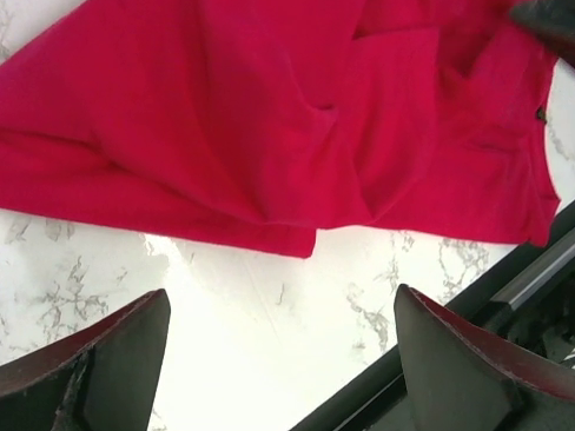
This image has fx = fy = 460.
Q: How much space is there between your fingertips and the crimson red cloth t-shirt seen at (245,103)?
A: 10.6 cm.
